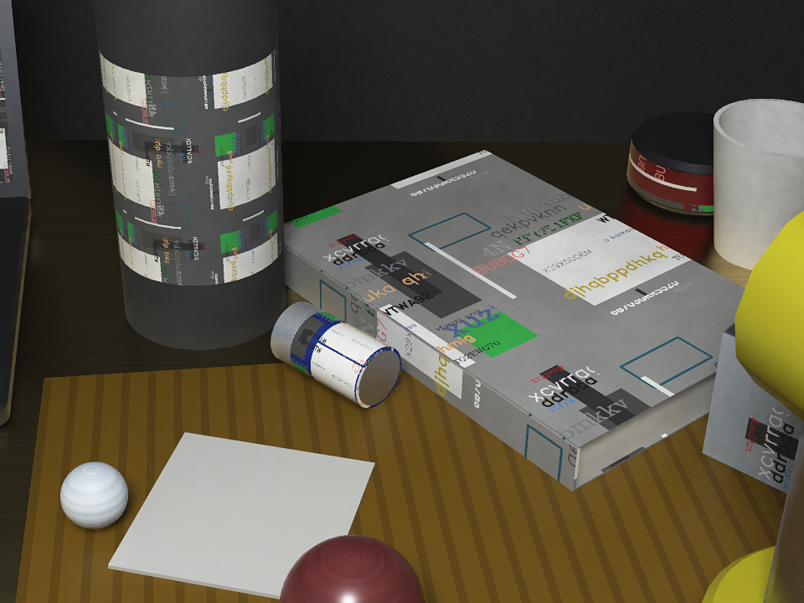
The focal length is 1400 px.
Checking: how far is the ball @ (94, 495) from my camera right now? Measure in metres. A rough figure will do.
0.60 m.
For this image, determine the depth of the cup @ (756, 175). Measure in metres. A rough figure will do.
It's about 0.78 m away.
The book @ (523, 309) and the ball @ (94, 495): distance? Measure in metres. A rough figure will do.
0.25 m or so.
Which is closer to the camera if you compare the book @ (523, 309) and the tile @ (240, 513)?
The tile is closer to the camera.
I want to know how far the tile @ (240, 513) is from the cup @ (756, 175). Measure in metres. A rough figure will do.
They're about 0.35 m apart.
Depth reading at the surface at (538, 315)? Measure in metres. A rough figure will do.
Estimated at 0.72 m.
